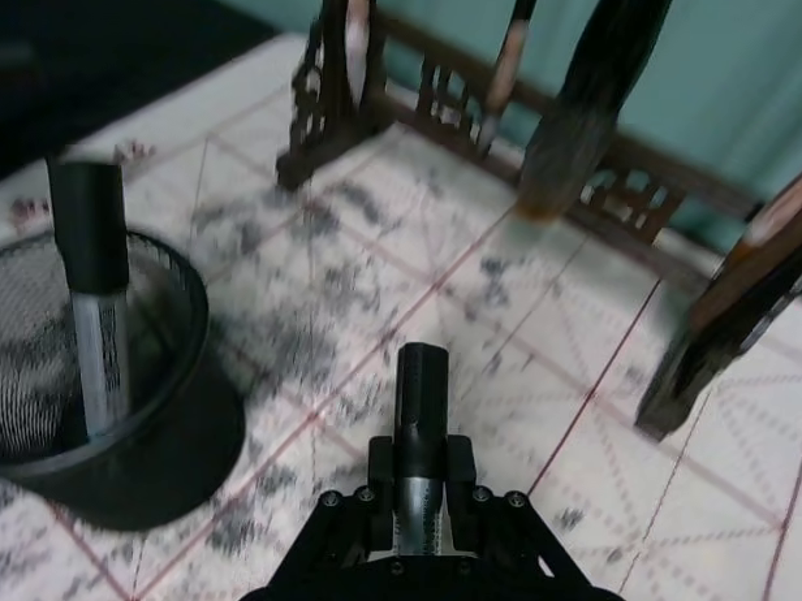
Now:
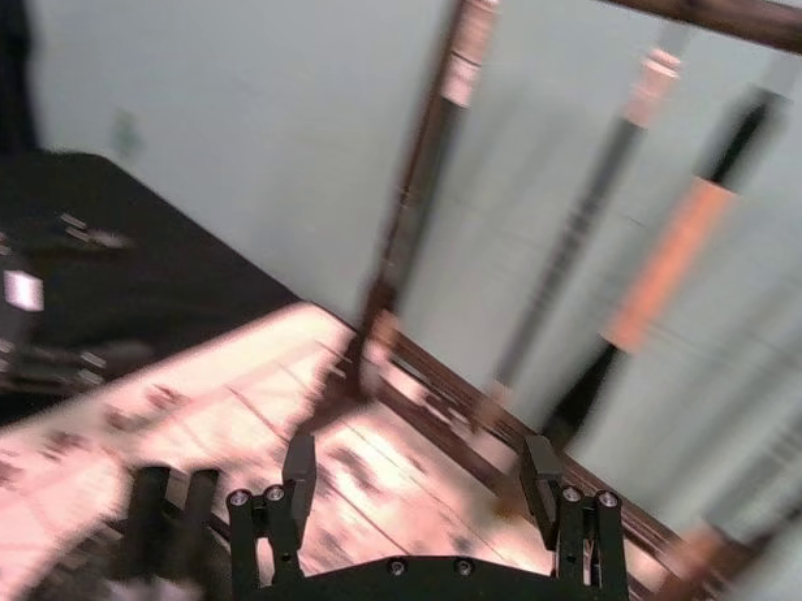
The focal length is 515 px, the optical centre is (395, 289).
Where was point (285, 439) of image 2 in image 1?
[272, 178]
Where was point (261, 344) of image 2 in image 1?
[238, 83]
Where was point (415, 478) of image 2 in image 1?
[432, 197]
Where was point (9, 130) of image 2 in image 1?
out of view
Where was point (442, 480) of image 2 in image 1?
[464, 201]
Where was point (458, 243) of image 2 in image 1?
out of view
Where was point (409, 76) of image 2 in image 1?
out of view
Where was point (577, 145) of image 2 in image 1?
out of view
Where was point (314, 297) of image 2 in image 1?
[298, 24]
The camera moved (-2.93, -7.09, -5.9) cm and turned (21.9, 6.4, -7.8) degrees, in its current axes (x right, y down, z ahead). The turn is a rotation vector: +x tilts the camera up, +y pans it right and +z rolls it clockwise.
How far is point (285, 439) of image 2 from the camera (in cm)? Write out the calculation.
Same point in image 1: (272, 178)
Lens distortion: small
Corrected for the turn = (272, 178) rotated by (-21.9, -6.4, 7.8) degrees = (214, 356)
Parallax in y = 356 - 439 = -83 px
Pixels from centre = 356 - 289 = 67 px
Depth = (focal length * move down - pixels from centre * move ahead) / parallax = (515 * (-7.09) - 67 * (-5.9)) / (-83) = (-3651.35 - (-395.3)) / (-83) = -3256.05 / (-83) = 39.2 cm
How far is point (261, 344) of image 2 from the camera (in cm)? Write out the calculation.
Same point in image 1: (238, 83)
Lens distortion: small
Corrected for the turn = (238, 83) rotated by (-21.9, -6.4, 7.8) degrees = (203, 264)
Parallax in y = 264 - 344 = -80 px
Pixels from centre = 264 - 289 = -25 px
Depth = (focal length * move down - pixels from centre * move ahead) / parallax = (515 * (-7.09) - (-25) * (-5.9)) / (-80) = (-3651.35 - 147.5) / (-80) = -3798.85 / (-80) = 47.5 cm
